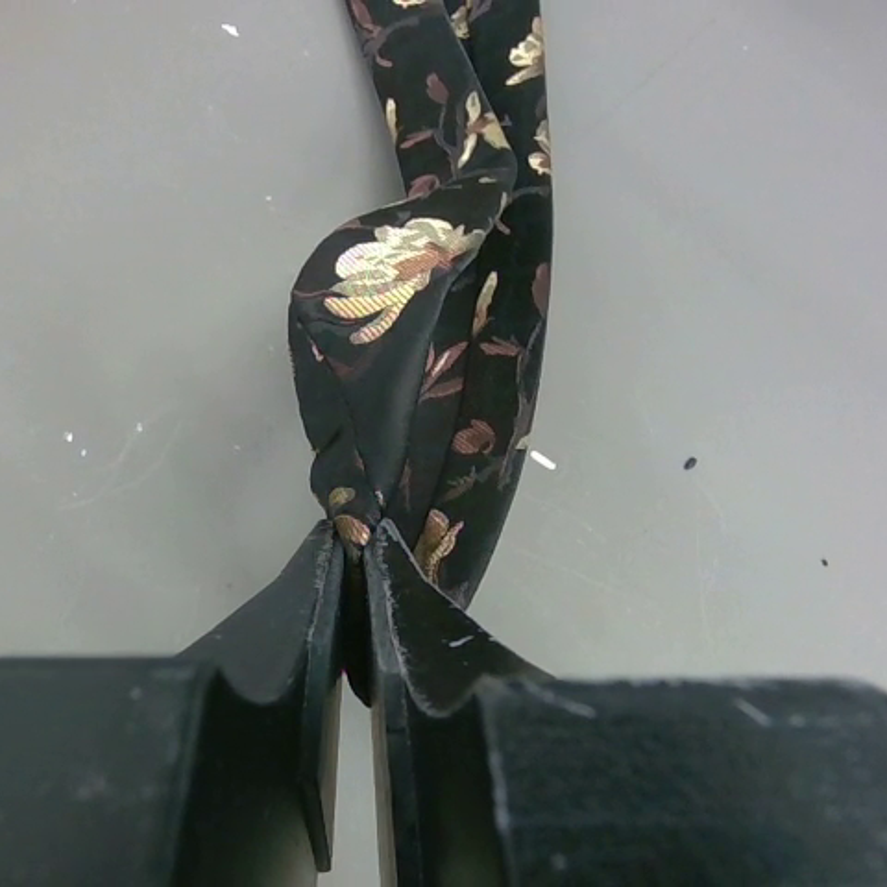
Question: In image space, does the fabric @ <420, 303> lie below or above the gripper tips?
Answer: In the picture, the fabric @ <420, 303> is above the gripper tips.

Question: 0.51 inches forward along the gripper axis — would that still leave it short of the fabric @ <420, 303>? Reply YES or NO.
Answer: YES

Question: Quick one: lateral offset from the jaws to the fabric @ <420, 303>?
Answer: 12 millimeters to the right to line up with the fabric @ <420, 303>.

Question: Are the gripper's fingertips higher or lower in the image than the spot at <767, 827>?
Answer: In the image, the gripper's fingertips appear higher than the spot at <767, 827>.

